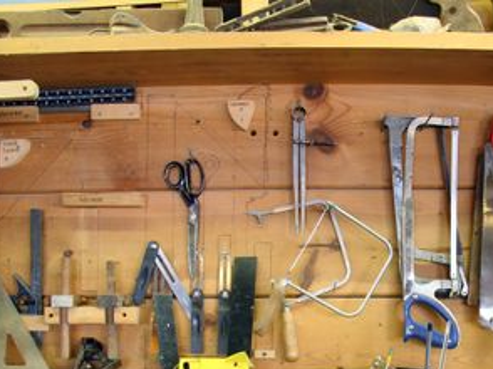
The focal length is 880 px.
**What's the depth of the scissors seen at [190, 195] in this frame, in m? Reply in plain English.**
The scissors seen at [190, 195] has a depth from the camera of 1.70 m.

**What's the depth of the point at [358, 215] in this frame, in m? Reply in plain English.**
The point at [358, 215] has a depth from the camera of 1.73 m.

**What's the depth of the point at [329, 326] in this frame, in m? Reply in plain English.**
The point at [329, 326] has a depth from the camera of 1.71 m.

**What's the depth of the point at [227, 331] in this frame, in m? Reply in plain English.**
The point at [227, 331] has a depth from the camera of 1.67 m.

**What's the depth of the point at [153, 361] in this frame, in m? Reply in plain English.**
The point at [153, 361] has a depth from the camera of 1.70 m.

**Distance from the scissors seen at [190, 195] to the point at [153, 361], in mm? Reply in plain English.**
Taking depth into account, the point at [153, 361] and the scissors seen at [190, 195] are 330 mm apart.

